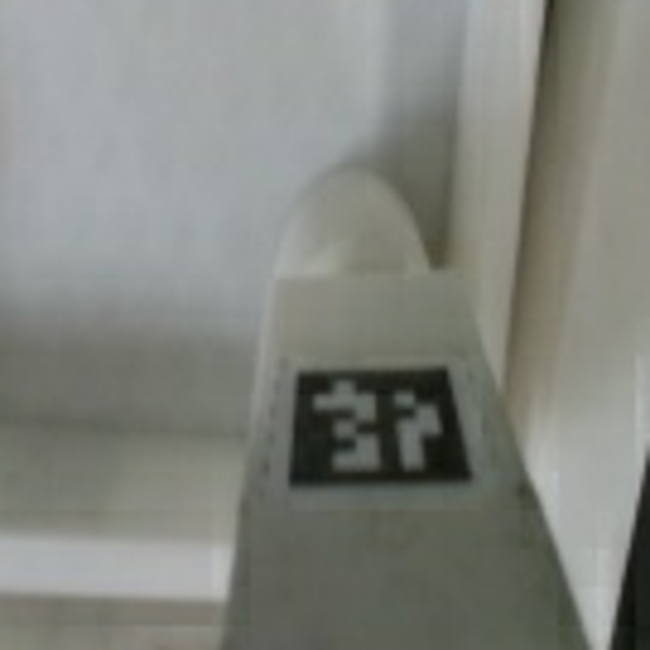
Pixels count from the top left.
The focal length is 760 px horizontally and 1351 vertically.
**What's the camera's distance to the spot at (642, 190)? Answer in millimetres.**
The depth is 130 mm.

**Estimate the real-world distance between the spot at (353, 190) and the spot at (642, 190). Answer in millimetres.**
Close to 52 mm.

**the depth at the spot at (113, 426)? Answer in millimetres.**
Around 161 mm.

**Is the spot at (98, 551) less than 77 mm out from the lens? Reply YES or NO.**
NO

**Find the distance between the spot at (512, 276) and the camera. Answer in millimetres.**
Approximately 138 mm.

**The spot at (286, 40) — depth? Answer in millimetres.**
It's roughly 147 mm from the lens.

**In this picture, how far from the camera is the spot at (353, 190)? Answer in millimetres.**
That's 148 mm.

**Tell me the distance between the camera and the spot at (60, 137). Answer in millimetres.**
It's roughly 148 mm from the lens.

